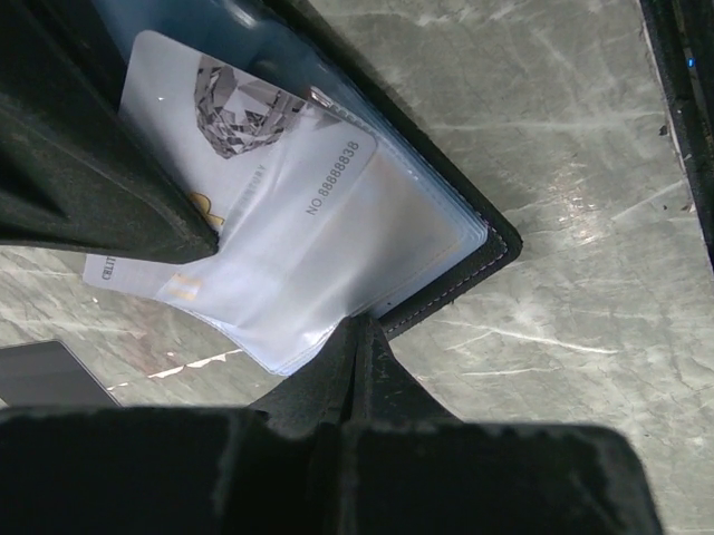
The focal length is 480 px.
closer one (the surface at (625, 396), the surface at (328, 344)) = The surface at (328, 344).
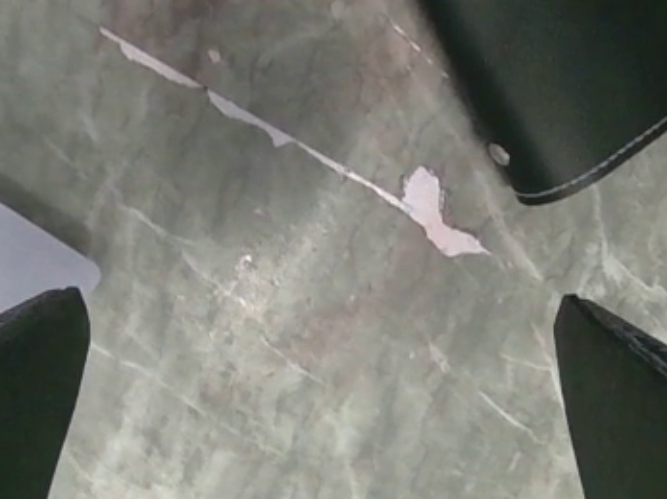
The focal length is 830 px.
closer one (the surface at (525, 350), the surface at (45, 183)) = The surface at (45, 183).
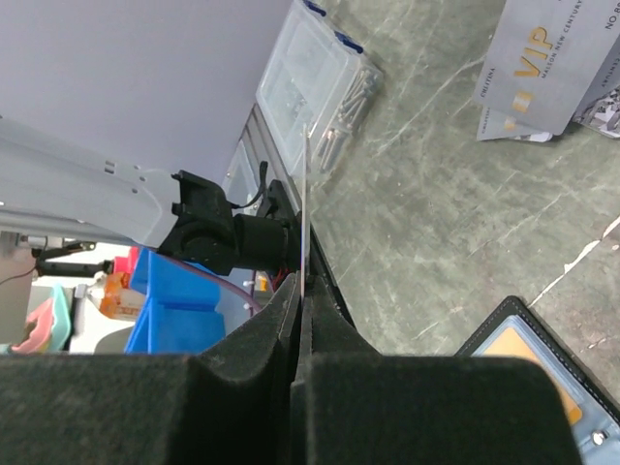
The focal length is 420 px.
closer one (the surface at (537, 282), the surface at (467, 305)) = The surface at (537, 282).
